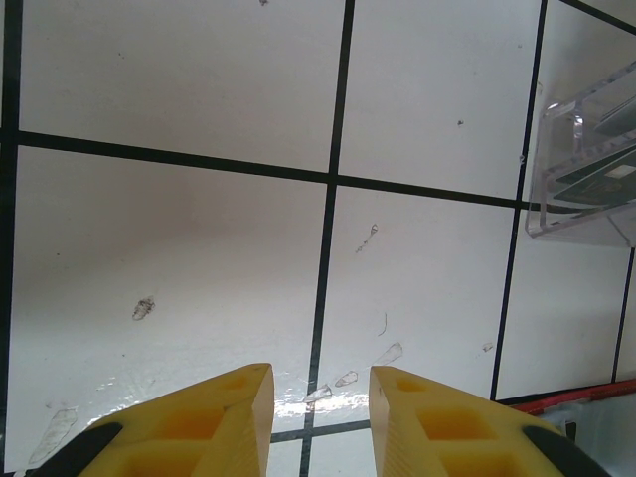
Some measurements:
The depth of the point at (152,360) is 5.1 inches.
In this image, the depth of the point at (313,342) is roughly 6.0 inches.
The depth at the point at (478,267) is 7.2 inches.
The photo places the point at (245,201) at a depth of 5.4 inches.
The depth at the point at (572,349) is 8.5 inches.
